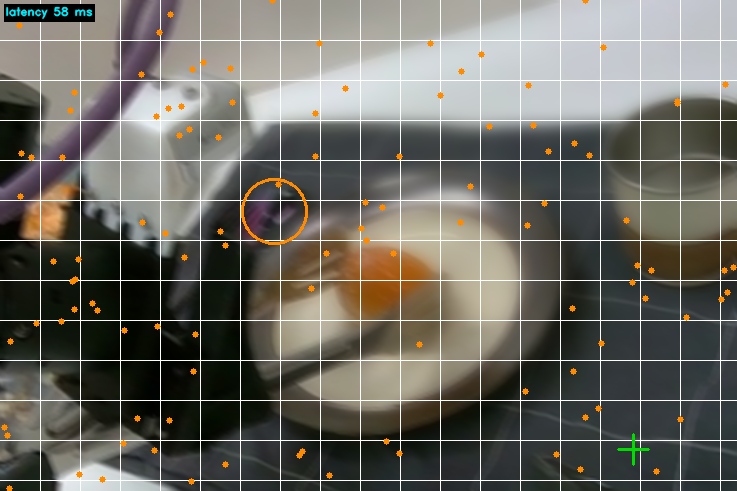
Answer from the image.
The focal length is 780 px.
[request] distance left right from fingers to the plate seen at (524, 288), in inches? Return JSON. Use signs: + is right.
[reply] {"right_in": 5.8}
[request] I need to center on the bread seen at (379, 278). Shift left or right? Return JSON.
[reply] {"estimate": "right"}
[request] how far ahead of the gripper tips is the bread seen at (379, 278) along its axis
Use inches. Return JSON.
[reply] {"estimate_in": 10.8}
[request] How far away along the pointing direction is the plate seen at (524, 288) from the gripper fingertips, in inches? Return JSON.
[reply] {"estimate_in": 10.3}
